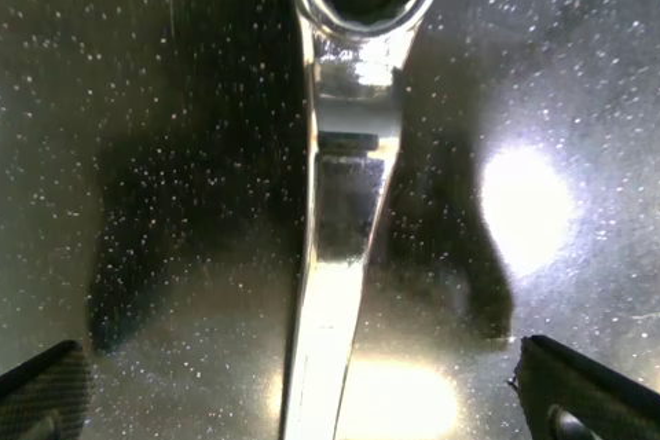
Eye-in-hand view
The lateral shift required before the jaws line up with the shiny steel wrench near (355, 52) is 0.009 meters to the right.
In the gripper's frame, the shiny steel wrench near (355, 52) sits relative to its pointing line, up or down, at 0.065 meters up.
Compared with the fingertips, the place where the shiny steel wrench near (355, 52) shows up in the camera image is higher.
